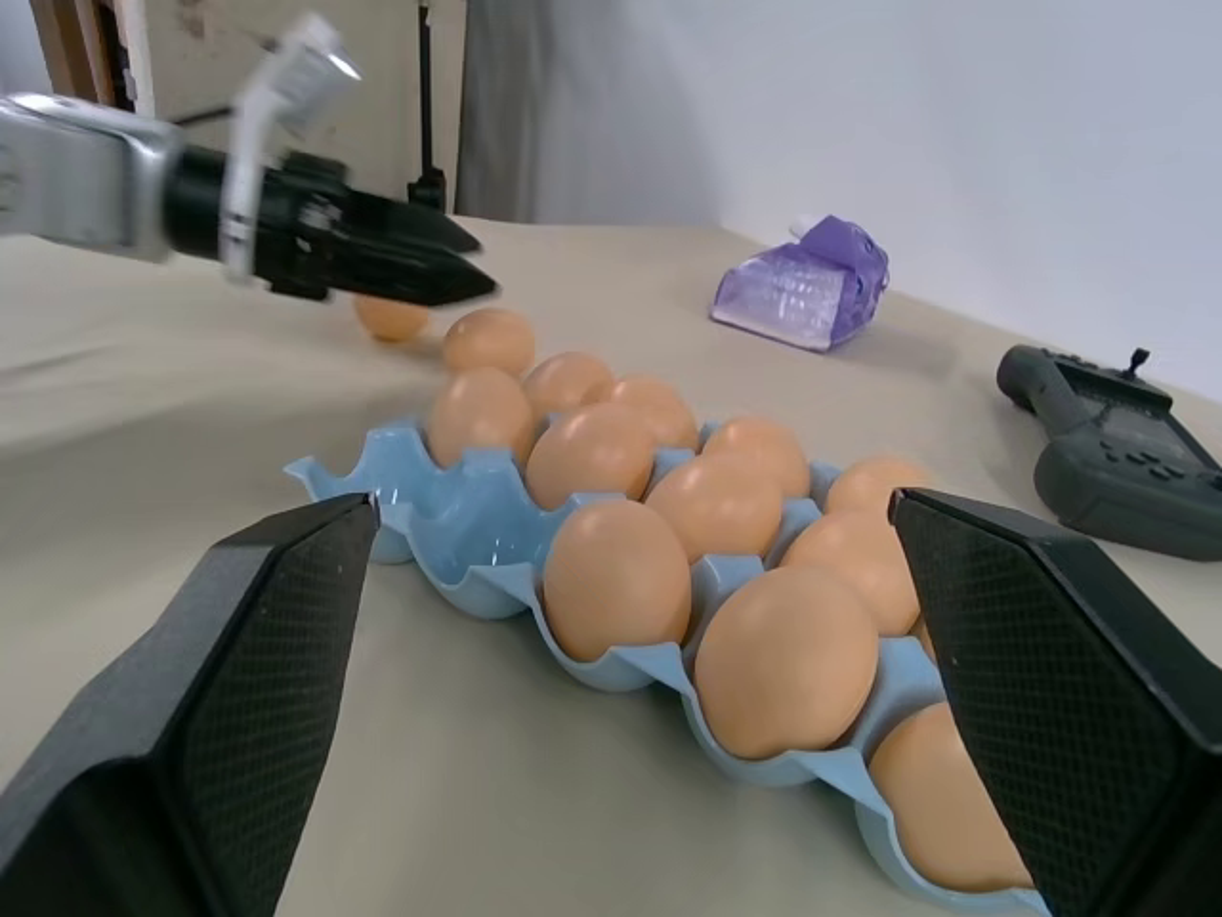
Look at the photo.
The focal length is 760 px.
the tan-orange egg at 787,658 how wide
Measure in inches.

1.8

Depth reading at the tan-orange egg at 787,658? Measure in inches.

7.0

